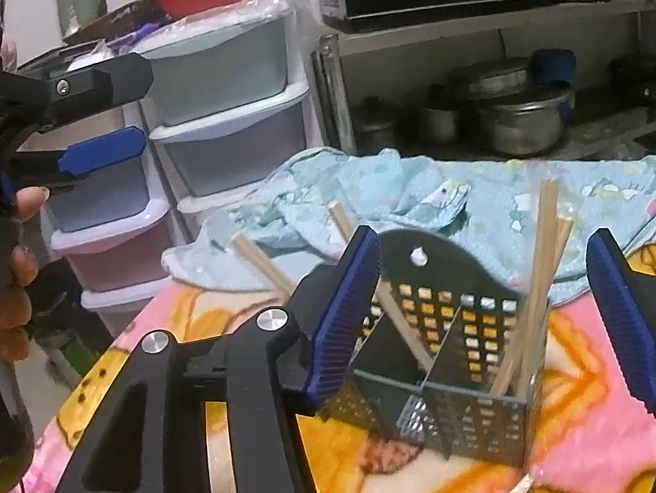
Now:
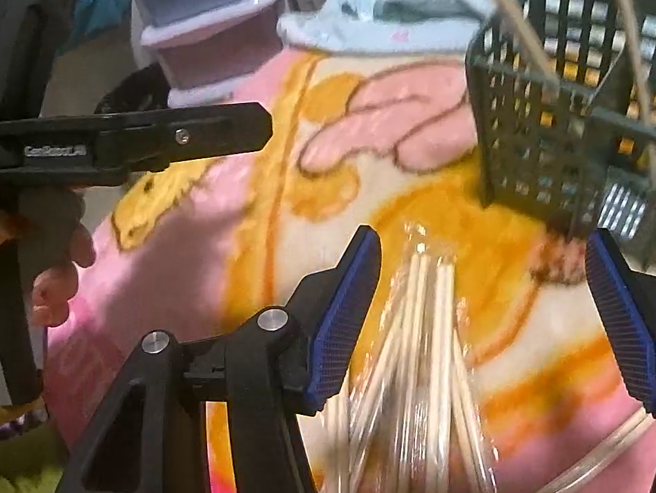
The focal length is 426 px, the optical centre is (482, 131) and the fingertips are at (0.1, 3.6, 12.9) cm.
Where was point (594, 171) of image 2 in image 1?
[383, 402]
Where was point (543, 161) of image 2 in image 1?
[346, 396]
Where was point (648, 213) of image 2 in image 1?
[436, 424]
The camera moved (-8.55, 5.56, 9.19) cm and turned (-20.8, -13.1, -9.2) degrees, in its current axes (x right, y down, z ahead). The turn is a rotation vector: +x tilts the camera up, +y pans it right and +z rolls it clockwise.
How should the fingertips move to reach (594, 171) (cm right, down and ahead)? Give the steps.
Same point in image 1: (383, 402)
Lens distortion: too large to triangulate
Estimated depth ≈ 20.3 cm
Right of the camera ≈ 5.5 cm
Down from the camera ≈ 1.9 cm
From the fingertips = (right, down, depth) − fingertips = (5.5, 1.9, 20.3) − (0.1, 3.6, 12.9) = (5.4, -1.7, 7.4) cm
Between the fingers? no
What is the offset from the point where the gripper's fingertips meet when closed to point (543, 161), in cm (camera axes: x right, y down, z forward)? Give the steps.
Same point in image 1: (346, 396)
Lens distortion: too large to triangulate
Estimated depth ≈ 22.1 cm
Right of the camera = (x − centre x) × depth ÷ focal length = (543 − 482) × 22.1 ÷ 426 = 3.2 cm
Down from the camera = (y − centre y) × depth ÷ focal length = (161 − 131) × 22.1 ÷ 426 = 1.6 cm
From the fingertips = (right, down, depth) − fingertips = (3.2, 1.6, 22.1) − (0.1, 3.6, 12.9) = (3.1, -2.0, 9.2) cm
Between the fingers? no
